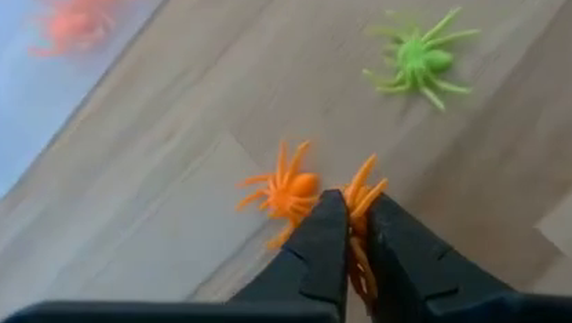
Tell me how far into the scene the orange spider near (288, 188) sits, measured from the camera. Measure in millimetres. Its depth is about 143 mm.
Tell me how far into the scene the spot at (243, 98) sits, measured from the camera. Measure in millimetres. Its depth is about 152 mm.
Tell me how far into the scene the spot at (390, 309) sits, measured from the camera. Measure in millimetres. Its depth is about 75 mm.
Tell me how far into the scene the spot at (43, 291) sits, measured from the camera. Measure in millimetres. Its depth is about 170 mm.
Tell me how far into the scene the spot at (496, 260) sits, measured from the camera. Measure in millimetres. Its depth is about 125 mm.
Tell me how far into the scene the spot at (47, 15) sits, measured from the camera. Measure in millimetres. Its depth is about 179 mm.
Please identify which of the spot at (523, 87) and the spot at (18, 300) is nearest the camera. I'd say the spot at (523, 87).
